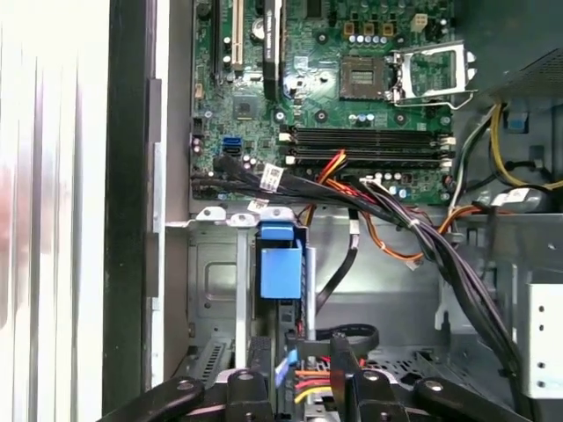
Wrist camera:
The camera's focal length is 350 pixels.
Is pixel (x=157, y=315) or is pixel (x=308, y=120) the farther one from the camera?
When pixel (x=157, y=315) and pixel (x=308, y=120) are compared by camera distance, the farther is pixel (x=308, y=120).
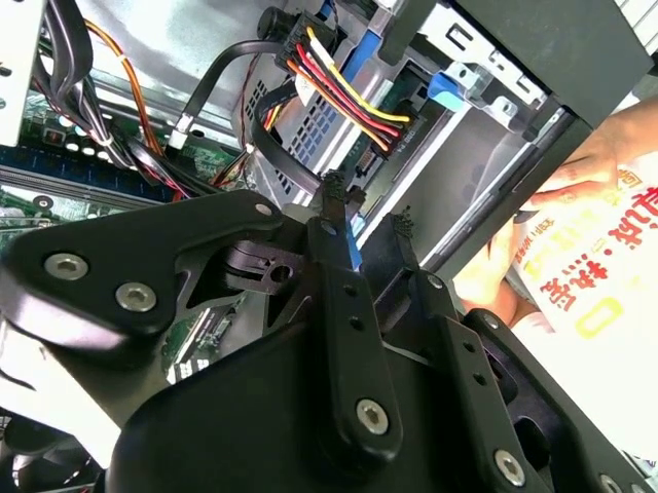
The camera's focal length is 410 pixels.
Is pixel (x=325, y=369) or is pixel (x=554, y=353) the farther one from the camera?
When pixel (x=325, y=369) and pixel (x=554, y=353) are compared by camera distance, the farther is pixel (x=554, y=353).
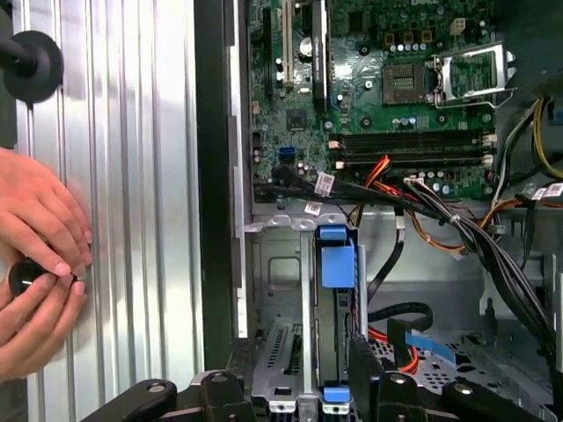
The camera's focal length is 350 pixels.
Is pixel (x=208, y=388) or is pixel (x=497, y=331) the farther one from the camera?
When pixel (x=208, y=388) and pixel (x=497, y=331) are compared by camera distance, the farther is pixel (x=497, y=331).
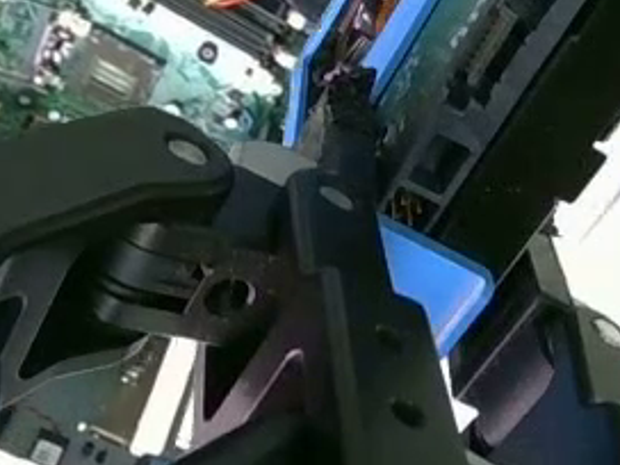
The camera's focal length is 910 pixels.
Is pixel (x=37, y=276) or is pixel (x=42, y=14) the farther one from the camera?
When pixel (x=37, y=276) and pixel (x=42, y=14) are compared by camera distance, the farther is pixel (x=42, y=14).
